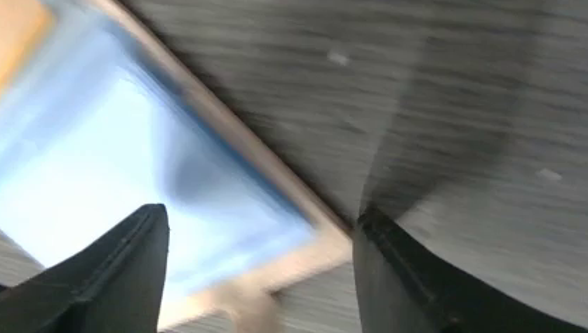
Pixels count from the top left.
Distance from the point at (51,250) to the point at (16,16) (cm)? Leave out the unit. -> 8.5
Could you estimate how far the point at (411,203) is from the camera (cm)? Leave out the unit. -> 14.3
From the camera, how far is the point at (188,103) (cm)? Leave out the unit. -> 14.0
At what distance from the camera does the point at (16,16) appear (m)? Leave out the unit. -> 0.136
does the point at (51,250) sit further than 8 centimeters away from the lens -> yes
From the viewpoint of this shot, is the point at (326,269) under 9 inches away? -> yes
